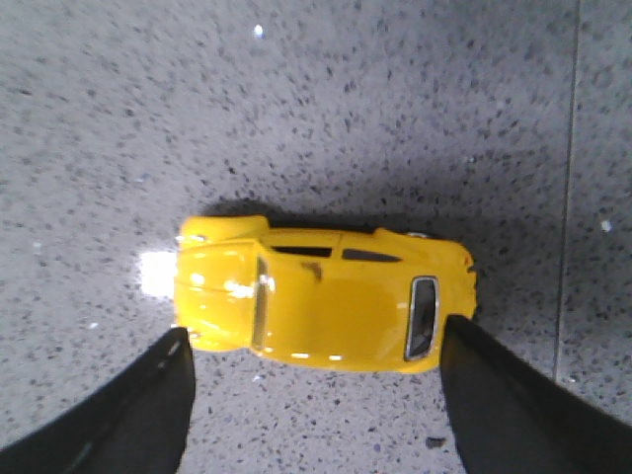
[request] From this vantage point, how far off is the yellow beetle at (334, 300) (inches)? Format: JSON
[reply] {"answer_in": 5.7}
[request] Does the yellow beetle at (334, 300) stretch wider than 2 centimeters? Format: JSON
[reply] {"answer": true}
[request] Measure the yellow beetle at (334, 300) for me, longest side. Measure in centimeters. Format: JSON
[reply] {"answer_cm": 10.1}
